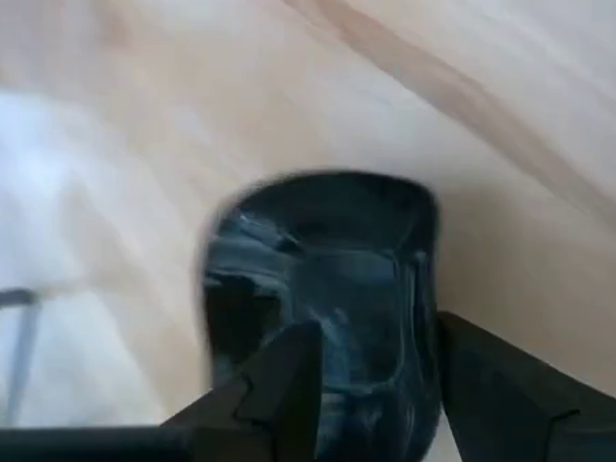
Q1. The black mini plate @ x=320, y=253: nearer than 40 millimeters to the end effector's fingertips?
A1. Yes

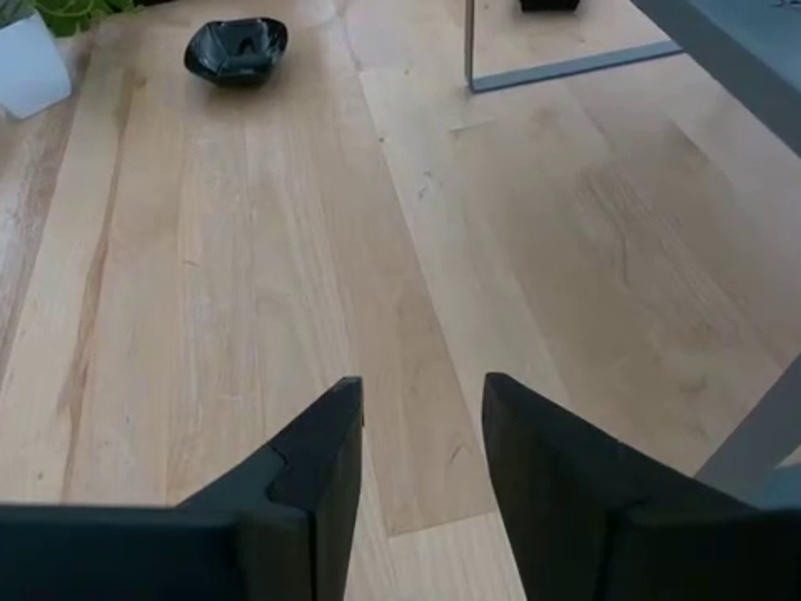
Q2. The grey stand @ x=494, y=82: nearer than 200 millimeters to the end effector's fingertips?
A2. No

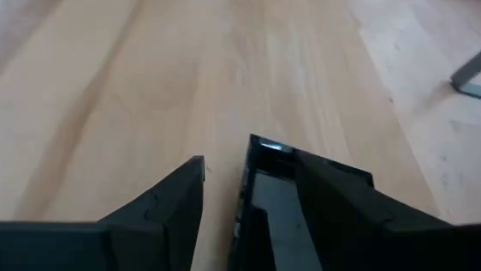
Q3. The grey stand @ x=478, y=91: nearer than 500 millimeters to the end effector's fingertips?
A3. Yes

